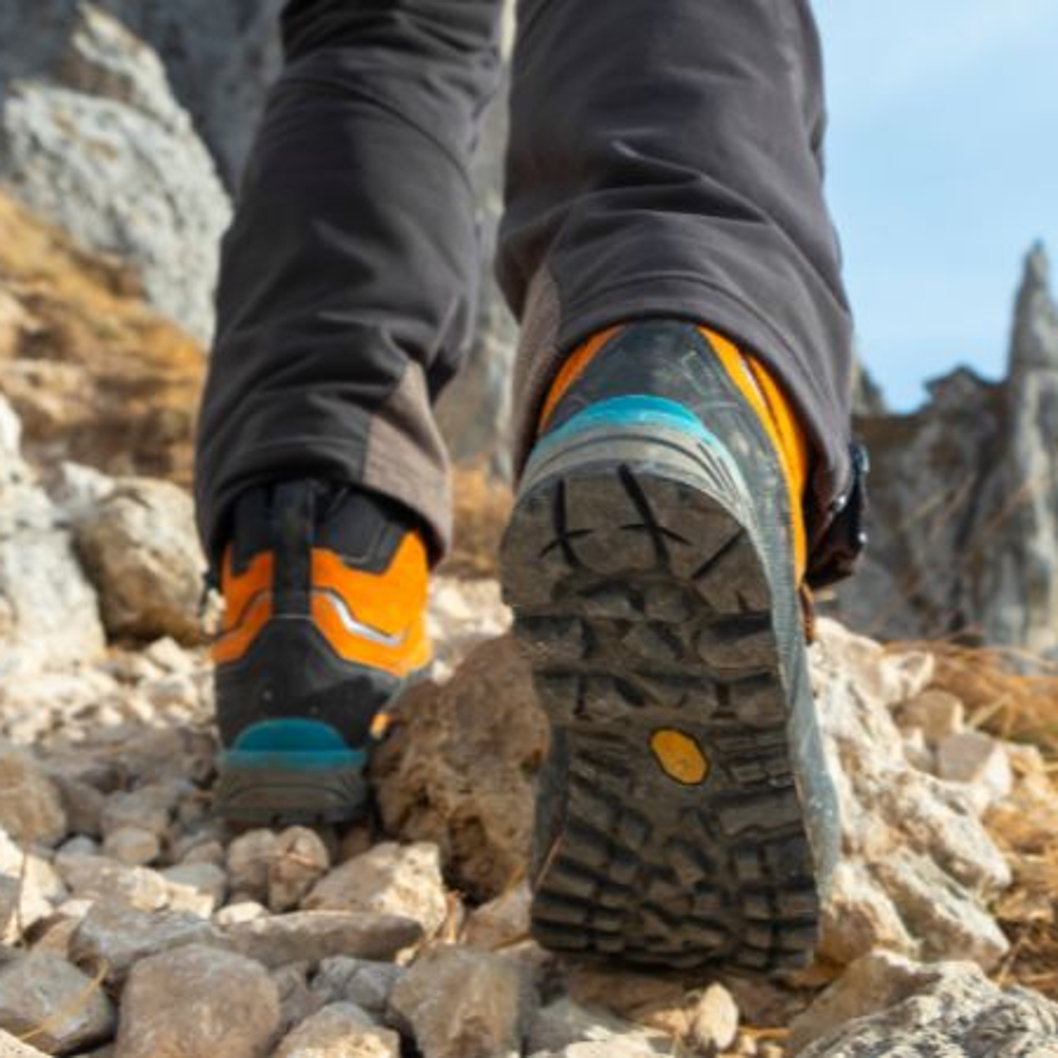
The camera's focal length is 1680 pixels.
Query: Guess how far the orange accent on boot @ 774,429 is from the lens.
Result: 26.5in
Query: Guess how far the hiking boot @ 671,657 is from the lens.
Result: 24.9in
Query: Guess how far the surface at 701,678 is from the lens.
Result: 25.1in
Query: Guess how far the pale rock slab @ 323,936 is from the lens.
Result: 29.2in
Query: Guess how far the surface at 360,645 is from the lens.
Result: 37.6in
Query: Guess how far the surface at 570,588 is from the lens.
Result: 24.5in
